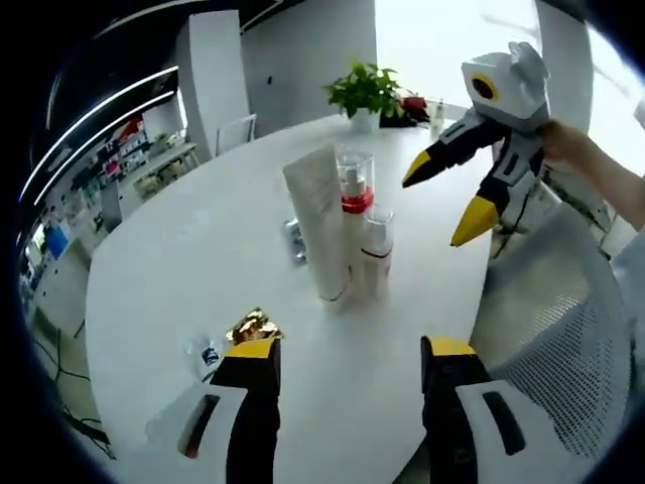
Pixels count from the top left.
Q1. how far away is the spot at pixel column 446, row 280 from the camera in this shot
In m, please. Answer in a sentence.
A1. Seen from the camera, the spot at pixel column 446, row 280 lies at a depth of 0.276 meters.

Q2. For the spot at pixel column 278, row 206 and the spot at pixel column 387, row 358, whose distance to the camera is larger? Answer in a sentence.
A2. As for the spot at pixel column 278, row 206 and the spot at pixel column 387, row 358, the farther away is the spot at pixel column 278, row 206.

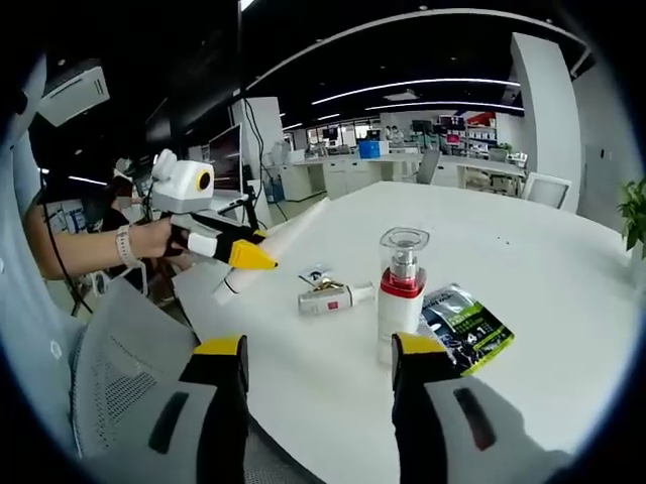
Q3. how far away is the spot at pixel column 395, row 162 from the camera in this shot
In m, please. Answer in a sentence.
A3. Seen from the camera, the spot at pixel column 395, row 162 lies at a depth of 2.786 meters.

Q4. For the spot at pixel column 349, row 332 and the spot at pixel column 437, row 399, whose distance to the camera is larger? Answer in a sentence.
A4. As for the spot at pixel column 349, row 332 and the spot at pixel column 437, row 399, the farther away is the spot at pixel column 349, row 332.

